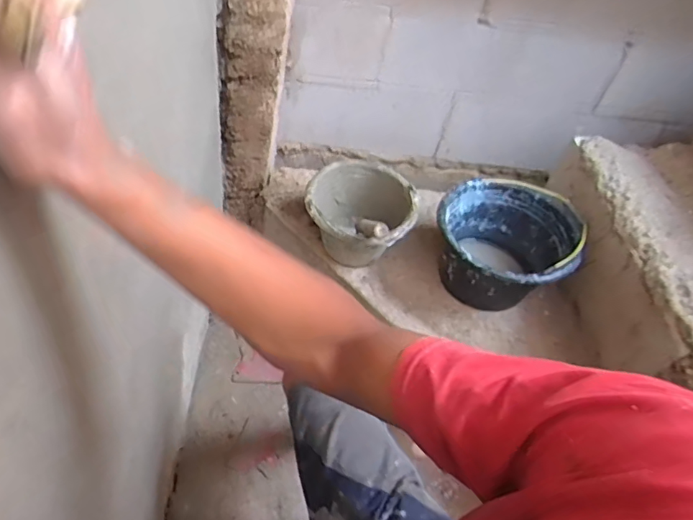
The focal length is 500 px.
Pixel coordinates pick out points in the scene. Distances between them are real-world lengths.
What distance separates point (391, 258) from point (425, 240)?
109 millimetres

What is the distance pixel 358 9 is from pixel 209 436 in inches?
42.22

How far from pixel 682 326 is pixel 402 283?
0.536 metres

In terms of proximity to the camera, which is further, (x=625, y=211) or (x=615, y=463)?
(x=625, y=211)

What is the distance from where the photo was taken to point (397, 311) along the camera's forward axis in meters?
1.174

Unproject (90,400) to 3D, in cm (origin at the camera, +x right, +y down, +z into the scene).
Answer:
(-28.0, 15.3, 52.1)

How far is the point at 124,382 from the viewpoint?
639 millimetres

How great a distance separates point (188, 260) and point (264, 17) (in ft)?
2.631

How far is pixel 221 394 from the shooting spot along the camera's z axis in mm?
1195

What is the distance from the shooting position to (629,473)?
0.258m

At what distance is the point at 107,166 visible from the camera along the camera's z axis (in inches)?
12.13

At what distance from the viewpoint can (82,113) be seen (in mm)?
285

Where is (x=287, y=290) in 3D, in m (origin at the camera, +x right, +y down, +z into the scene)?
(-0.048, 0.024, 0.393)

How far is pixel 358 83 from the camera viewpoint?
4.472 ft

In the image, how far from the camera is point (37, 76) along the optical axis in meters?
0.248

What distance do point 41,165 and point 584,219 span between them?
1.111 metres

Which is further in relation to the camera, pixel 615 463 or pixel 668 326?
pixel 668 326

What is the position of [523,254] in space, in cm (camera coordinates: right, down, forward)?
(41.2, -1.3, 124.1)

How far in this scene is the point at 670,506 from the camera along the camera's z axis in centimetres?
24.4

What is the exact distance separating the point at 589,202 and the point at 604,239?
96 millimetres

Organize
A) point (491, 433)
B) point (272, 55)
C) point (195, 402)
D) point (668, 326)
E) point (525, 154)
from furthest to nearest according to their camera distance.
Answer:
1. point (525, 154)
2. point (195, 402)
3. point (272, 55)
4. point (668, 326)
5. point (491, 433)

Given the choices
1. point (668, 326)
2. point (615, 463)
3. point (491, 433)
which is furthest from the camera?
point (668, 326)
